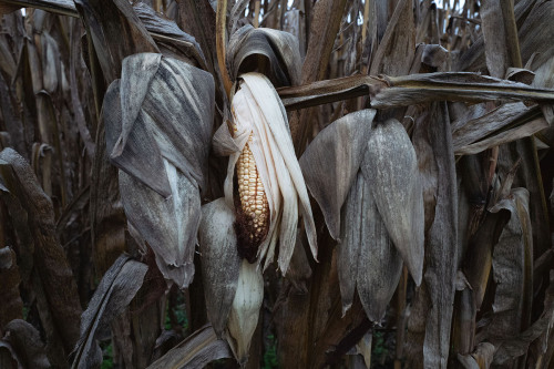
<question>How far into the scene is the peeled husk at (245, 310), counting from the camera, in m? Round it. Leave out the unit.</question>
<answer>0.90</answer>
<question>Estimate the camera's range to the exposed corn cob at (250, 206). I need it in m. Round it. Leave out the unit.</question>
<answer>0.87</answer>
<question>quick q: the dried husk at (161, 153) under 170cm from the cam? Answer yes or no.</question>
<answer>Yes.</answer>
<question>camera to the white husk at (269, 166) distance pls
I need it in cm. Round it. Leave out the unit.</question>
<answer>88</answer>
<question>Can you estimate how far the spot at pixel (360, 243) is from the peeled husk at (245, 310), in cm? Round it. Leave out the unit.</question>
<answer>16</answer>
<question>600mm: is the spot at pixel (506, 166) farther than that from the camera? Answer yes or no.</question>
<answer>Yes.</answer>
